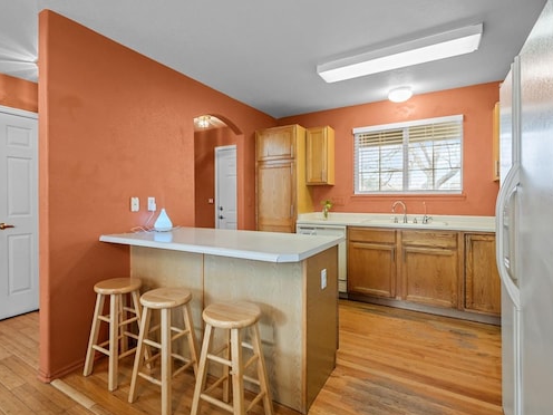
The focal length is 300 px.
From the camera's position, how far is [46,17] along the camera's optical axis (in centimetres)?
187

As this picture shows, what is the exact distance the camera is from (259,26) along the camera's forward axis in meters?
2.26

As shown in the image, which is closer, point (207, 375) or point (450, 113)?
point (207, 375)

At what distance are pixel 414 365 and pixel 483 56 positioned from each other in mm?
2798

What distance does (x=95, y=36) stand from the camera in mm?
2175

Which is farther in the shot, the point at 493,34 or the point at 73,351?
the point at 493,34

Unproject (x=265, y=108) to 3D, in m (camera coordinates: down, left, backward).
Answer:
(-1.50, 0.19, -4.45)

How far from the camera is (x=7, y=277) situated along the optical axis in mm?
2780

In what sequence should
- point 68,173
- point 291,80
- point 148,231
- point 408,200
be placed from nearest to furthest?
point 68,173
point 148,231
point 291,80
point 408,200

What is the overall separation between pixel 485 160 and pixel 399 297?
188 centimetres

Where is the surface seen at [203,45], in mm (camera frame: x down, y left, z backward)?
(-1422, 650, -2505)

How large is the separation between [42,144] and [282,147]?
2.92 metres

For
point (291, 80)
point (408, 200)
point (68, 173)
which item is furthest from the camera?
point (408, 200)

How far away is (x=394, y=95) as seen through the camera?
11.4 feet

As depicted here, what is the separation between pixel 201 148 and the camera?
5.24m

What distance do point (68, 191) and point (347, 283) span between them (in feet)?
10.0

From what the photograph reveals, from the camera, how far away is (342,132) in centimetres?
443

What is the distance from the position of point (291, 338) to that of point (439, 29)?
2540 mm

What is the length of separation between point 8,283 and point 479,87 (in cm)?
562

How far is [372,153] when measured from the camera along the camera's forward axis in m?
4.27

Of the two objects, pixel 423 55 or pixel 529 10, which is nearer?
pixel 529 10

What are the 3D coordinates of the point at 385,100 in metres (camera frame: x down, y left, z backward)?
(-1.44, -1.43, -4.13)

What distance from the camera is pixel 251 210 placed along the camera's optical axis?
441cm
